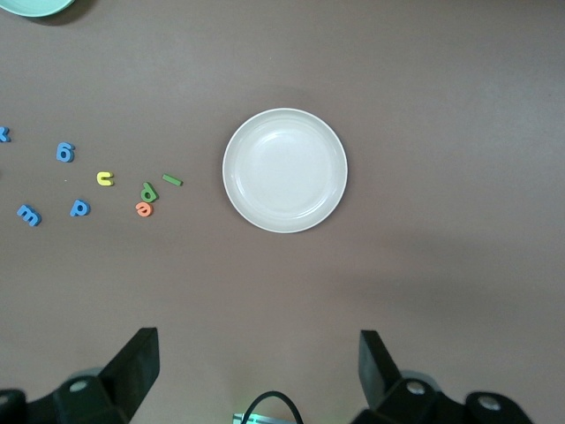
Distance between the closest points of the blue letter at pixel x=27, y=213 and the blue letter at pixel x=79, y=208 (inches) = 2.3
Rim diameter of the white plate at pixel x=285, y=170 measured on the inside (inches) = 7.2
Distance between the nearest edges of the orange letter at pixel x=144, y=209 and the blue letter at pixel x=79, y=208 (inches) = 3.5
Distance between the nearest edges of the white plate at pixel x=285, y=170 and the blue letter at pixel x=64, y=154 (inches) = 10.6
